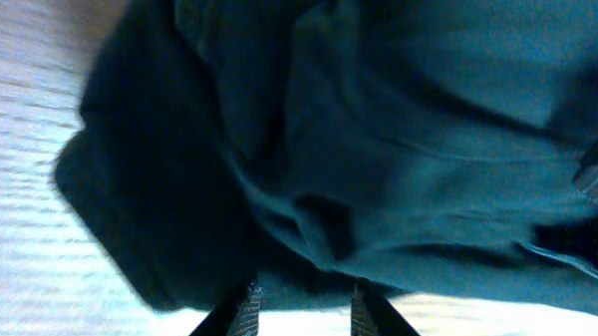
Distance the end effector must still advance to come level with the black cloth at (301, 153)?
2.6 centimetres along the approach axis.
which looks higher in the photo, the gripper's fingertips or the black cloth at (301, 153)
The black cloth at (301, 153) is higher in the photo.
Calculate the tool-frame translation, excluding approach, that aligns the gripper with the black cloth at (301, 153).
The gripper should go 0.2 centimetres right and 3.5 centimetres up.
